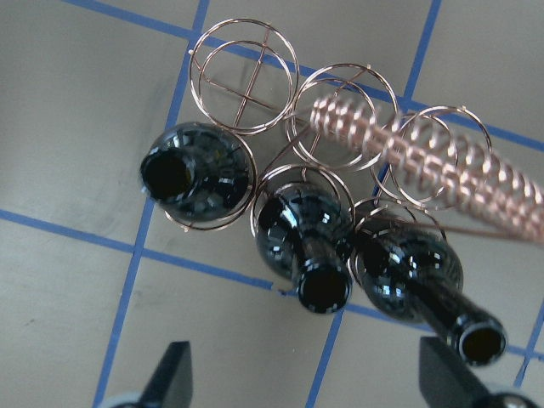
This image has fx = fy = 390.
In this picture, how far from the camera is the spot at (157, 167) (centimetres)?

17.7 cm

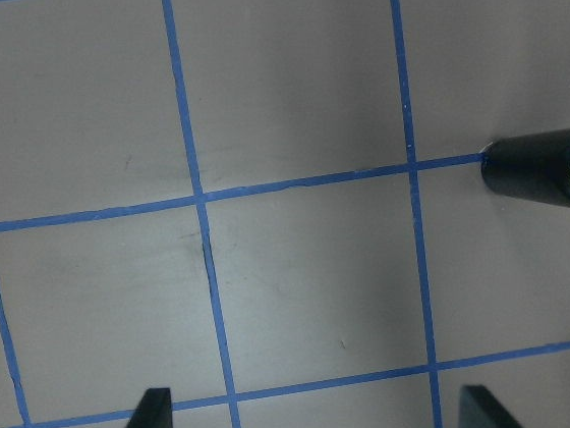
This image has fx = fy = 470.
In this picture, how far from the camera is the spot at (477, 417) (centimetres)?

13.1 cm

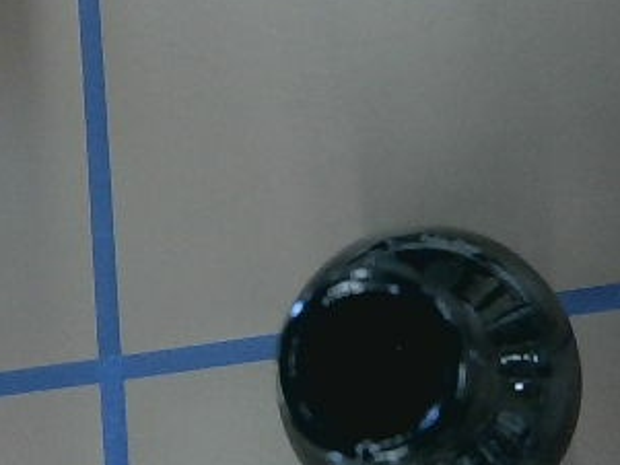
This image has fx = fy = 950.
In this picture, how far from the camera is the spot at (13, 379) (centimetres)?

40.9 cm

